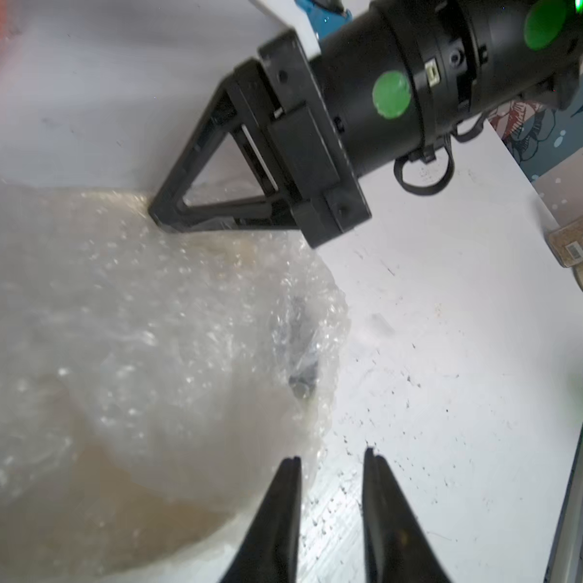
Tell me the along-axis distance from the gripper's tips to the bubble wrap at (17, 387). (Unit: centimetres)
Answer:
3.2
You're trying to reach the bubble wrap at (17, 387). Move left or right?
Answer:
left
